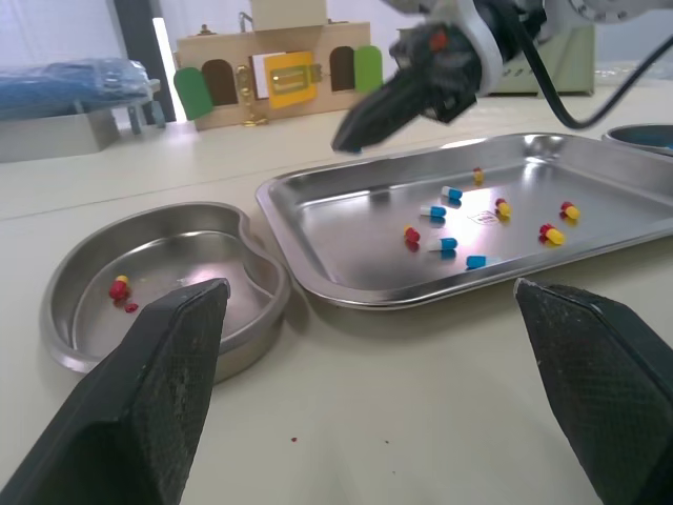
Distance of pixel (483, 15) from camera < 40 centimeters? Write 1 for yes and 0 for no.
1

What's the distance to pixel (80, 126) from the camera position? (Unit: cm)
About 58.7 centimeters from the camera.

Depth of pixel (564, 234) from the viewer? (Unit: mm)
Estimated at 273 millimeters.

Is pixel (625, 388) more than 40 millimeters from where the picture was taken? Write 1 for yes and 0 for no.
1

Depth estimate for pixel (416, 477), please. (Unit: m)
0.139 meters from the camera.

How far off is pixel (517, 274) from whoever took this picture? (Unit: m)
Somewhere near 0.191 meters.

